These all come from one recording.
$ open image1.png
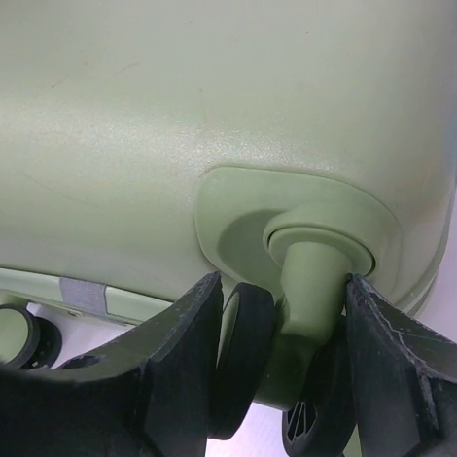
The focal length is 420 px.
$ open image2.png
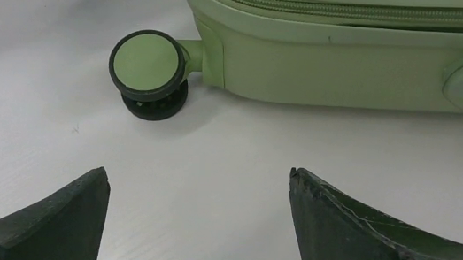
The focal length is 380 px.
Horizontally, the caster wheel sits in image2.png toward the left.
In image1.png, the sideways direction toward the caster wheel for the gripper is left.
